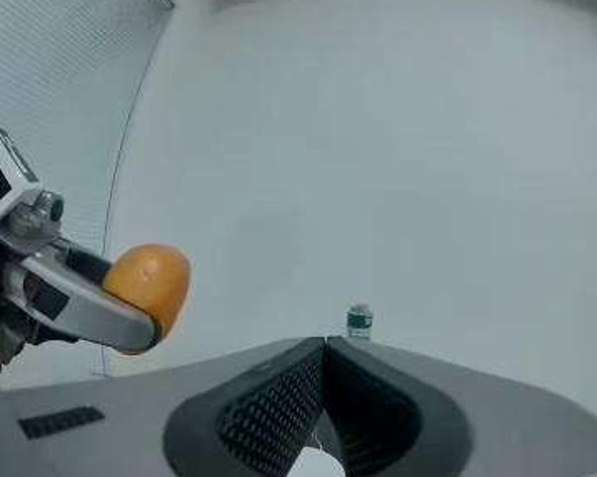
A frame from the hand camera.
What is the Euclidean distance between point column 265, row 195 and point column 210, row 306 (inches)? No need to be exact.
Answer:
20
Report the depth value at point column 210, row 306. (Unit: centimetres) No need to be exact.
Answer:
105
